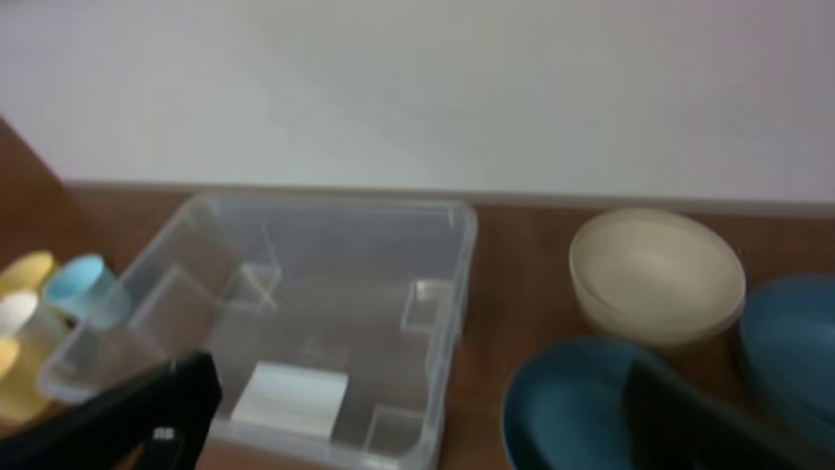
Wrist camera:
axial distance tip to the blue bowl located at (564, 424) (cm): 22
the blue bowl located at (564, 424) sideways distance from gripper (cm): right: 14
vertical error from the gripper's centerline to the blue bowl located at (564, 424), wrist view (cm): down: 27
